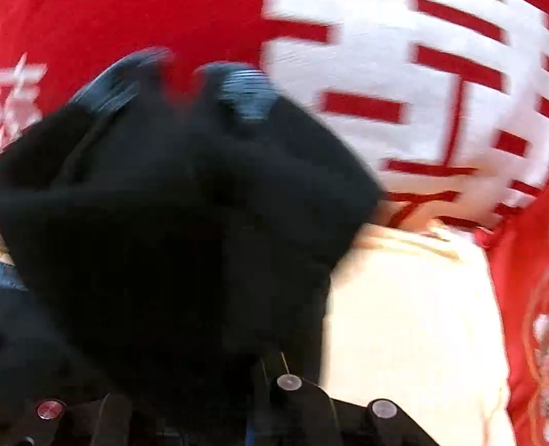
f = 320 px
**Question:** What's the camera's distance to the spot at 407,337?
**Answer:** I'd say 26.5cm.

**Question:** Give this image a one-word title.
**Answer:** Textiles

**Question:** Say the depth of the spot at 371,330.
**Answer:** Estimated at 26.9cm.

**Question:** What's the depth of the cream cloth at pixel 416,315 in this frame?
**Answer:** Approximately 28.0cm.

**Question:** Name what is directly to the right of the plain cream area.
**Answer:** Red patterned fabric

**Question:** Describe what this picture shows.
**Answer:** A blurry dark item fills the left side in front of a plain cream area and red and white patterned fabric, with dark gripper parts at the bottom edge.

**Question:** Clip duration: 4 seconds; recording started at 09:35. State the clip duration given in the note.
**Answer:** 4 seconds

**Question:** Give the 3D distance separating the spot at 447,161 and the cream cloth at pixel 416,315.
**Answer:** I'd say 15.5cm.

